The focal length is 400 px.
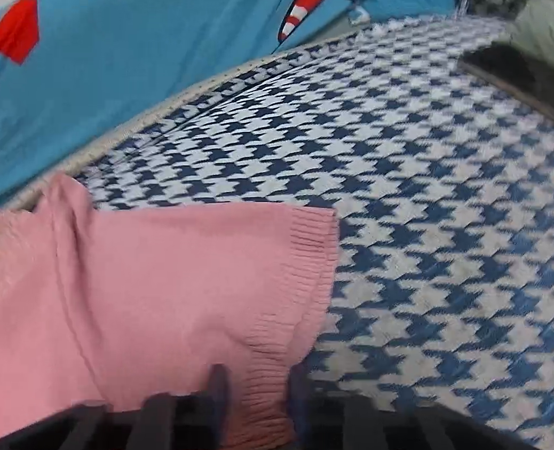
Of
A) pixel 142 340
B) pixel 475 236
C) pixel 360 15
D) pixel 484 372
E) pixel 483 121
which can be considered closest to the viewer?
pixel 484 372

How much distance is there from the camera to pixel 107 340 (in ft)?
0.536

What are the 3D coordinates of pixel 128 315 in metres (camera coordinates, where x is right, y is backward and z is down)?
(-0.068, -0.170, 0.041)

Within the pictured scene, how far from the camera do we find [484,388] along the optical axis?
12.9cm

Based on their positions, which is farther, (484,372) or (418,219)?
(418,219)

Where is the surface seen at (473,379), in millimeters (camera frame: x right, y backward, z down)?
(78, -133, 57)

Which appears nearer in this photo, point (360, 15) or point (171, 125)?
point (171, 125)

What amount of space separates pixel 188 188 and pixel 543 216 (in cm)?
20.6

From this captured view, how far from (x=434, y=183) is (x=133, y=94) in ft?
0.819

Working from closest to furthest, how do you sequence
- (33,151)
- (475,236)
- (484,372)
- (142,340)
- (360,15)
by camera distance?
(484,372) < (142,340) < (475,236) < (33,151) < (360,15)

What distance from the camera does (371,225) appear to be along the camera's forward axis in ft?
0.635

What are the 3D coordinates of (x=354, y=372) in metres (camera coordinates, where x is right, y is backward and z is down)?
(0.031, -0.144, 0.056)

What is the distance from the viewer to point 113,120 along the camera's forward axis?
1.020 feet

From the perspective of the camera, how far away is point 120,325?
0.550ft

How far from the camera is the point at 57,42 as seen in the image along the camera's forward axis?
27.0 centimetres

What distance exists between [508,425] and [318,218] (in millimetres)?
125

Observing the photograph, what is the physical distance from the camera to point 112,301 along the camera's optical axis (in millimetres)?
176

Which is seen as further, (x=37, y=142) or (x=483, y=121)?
(x=37, y=142)

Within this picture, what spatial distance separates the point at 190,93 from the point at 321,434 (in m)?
0.308

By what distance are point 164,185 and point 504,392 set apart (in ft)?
0.727

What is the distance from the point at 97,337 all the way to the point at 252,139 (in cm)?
16.0

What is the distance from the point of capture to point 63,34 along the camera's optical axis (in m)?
0.270

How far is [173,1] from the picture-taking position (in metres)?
0.303
